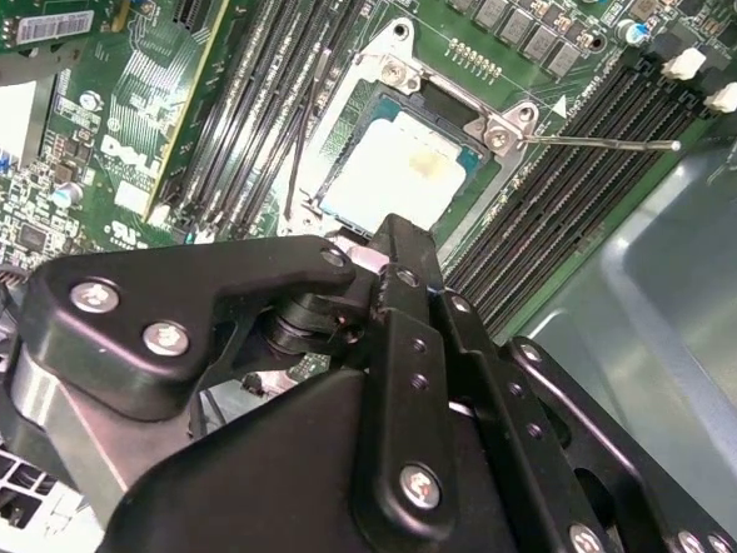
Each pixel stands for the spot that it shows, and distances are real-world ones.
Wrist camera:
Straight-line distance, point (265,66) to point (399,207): 7.4cm.
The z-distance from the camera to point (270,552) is 5.6cm.
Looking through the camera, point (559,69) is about 17.5cm away.
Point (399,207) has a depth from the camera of 20.4cm.
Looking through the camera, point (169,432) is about 7.1cm away.
